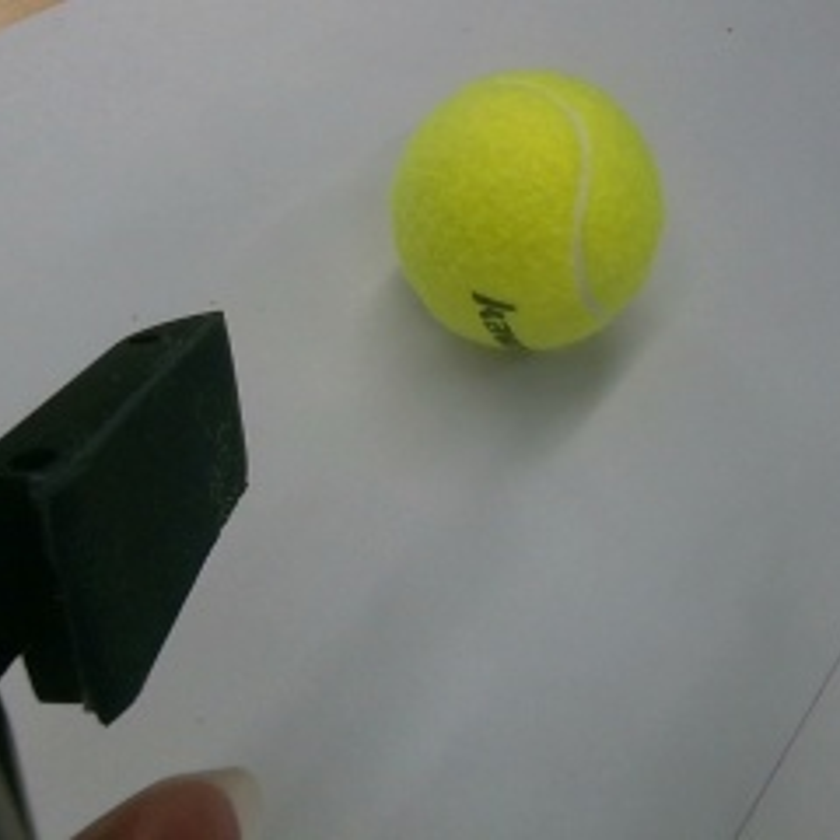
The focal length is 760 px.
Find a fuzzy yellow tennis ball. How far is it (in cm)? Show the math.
Location: (526, 201)
Edge pixels: (528, 71), (528, 348)
Apparent size = 348 - 71 = 277 px
Actual size ≈ 6.1 cm
Distance = focal length * actual size / apparent size = 760 * 6.1 / 277 = 16.7 cm
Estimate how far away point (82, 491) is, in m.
0.07
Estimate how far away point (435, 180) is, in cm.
16.4
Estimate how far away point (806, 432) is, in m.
0.21
